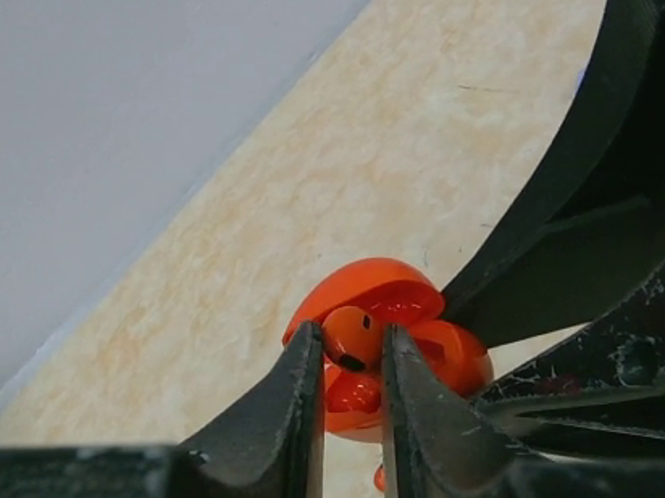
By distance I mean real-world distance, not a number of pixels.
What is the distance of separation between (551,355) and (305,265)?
1.388 ft

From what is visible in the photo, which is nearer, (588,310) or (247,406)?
(247,406)

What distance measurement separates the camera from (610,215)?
0.415 feet

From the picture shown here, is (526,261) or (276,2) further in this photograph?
(276,2)

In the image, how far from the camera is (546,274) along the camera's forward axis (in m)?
0.14

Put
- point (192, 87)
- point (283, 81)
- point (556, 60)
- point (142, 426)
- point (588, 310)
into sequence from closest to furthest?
point (588, 310) < point (556, 60) < point (142, 426) < point (192, 87) < point (283, 81)

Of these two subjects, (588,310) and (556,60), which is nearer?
(588,310)

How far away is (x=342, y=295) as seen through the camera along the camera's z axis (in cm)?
15.7

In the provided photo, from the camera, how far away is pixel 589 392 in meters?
0.11

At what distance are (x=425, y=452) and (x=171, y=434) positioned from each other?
1.588 feet

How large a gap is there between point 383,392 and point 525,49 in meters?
0.48

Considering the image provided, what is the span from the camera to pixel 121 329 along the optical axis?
0.66 m

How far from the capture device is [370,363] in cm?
14.1

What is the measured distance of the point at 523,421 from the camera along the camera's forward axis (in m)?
0.14

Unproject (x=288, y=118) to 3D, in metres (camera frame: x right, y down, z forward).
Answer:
(-0.048, -0.143, 0.696)

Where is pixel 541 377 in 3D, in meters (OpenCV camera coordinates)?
(0.041, 0.025, 0.122)

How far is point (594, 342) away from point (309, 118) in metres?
0.58

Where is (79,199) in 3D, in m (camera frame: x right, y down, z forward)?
(-0.269, -0.053, 0.680)

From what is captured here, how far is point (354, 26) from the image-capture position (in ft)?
2.38

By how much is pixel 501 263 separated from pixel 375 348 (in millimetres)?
34

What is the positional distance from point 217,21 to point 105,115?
5.98 inches

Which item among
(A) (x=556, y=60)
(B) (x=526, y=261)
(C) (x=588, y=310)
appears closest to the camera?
(B) (x=526, y=261)

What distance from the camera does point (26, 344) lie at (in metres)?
0.72
